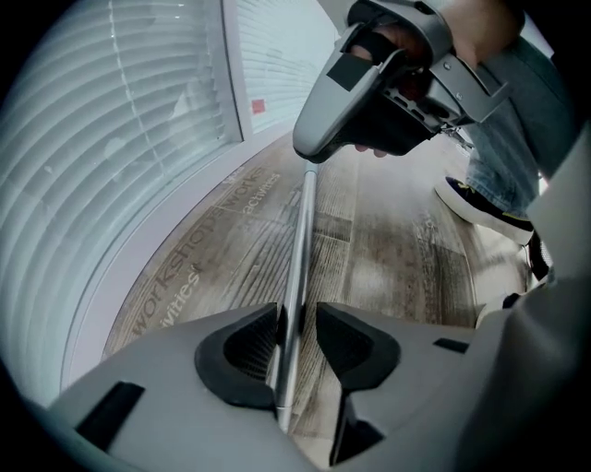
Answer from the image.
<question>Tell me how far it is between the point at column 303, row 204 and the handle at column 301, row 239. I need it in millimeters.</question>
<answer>About 48 millimeters</answer>
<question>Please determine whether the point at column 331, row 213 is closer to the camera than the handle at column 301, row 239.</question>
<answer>No</answer>
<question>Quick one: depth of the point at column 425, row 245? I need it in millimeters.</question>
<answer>About 144 millimeters</answer>
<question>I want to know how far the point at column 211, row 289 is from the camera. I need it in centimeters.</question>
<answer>About 11.6 centimeters</answer>
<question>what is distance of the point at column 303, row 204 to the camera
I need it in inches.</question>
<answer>About 6.5 inches</answer>
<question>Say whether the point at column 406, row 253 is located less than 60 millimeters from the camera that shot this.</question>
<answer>No</answer>
